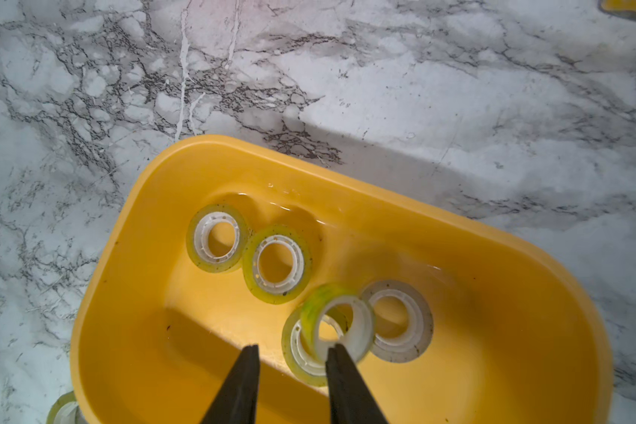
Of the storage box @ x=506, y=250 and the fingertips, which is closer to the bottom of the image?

The fingertips.

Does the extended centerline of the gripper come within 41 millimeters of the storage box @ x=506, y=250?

No.

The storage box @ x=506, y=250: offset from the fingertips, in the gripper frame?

98 millimeters right, 24 millimeters up, 37 millimeters forward.

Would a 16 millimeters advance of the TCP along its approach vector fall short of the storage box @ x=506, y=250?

Yes.

